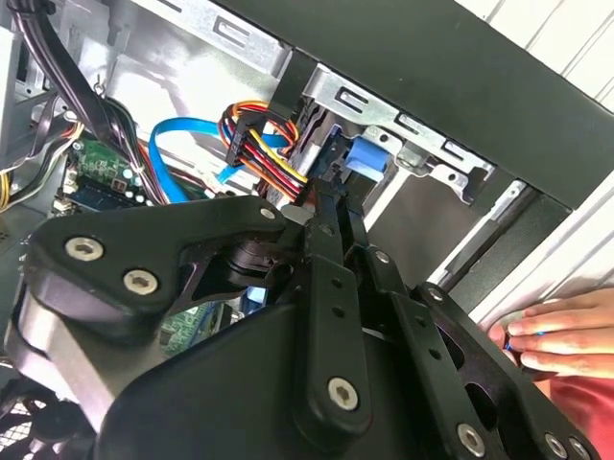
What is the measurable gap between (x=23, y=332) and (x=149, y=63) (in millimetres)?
266

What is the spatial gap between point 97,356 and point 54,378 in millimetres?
19

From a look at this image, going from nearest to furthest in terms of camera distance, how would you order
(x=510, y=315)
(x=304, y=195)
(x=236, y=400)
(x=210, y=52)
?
(x=236, y=400) → (x=304, y=195) → (x=210, y=52) → (x=510, y=315)

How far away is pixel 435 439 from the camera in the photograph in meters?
0.064

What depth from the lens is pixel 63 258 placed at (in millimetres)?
65

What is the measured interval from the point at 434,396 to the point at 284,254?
56 mm

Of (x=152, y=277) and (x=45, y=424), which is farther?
(x=45, y=424)

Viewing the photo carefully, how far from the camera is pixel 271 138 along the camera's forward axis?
0.693 ft

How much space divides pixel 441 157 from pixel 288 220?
70 millimetres

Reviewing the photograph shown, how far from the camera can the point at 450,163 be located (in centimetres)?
15.1

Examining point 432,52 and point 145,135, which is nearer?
point 432,52

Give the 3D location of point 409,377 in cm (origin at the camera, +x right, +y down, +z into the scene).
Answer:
(2.2, 3.1, 7.9)

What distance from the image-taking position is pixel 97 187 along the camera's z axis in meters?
0.314

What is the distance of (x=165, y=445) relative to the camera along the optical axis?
51mm

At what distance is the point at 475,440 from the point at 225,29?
13.1 cm

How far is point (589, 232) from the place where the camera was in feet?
1.214

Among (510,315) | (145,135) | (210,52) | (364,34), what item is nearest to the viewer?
(364,34)

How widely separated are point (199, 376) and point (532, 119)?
14.0cm

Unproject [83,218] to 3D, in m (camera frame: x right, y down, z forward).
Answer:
(-0.043, -0.002, 0.074)

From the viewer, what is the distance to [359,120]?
0.464ft

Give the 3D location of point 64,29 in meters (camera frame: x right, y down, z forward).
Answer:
(-0.140, -0.116, 0.218)

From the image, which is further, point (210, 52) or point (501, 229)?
point (210, 52)

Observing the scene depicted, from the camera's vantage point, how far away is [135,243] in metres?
0.076
